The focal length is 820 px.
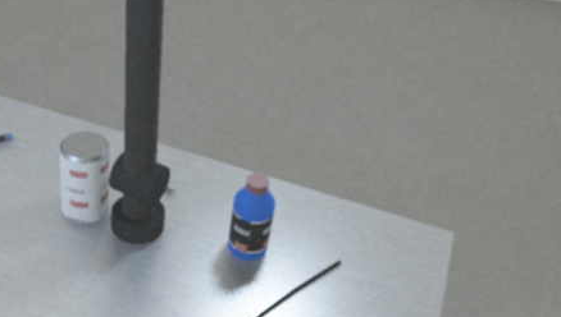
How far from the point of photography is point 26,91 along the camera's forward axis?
8.846 ft

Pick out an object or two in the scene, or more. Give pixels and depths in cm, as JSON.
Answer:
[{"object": "bottle", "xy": [251, 219], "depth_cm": 109.8}, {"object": "can", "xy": [85, 177], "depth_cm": 109.6}]

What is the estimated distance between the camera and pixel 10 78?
8.981ft

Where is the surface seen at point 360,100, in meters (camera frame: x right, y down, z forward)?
(0.283, -0.207, 2.919)

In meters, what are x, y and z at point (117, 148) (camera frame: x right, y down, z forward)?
(-0.258, -0.015, 1.289)

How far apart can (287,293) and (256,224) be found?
0.329 ft

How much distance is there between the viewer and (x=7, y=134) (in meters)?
1.262

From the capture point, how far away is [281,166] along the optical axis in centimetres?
258.6

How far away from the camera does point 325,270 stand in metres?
1.149

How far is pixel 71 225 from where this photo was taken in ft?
3.780

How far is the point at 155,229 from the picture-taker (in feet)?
3.726

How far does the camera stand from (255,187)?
42.51 inches
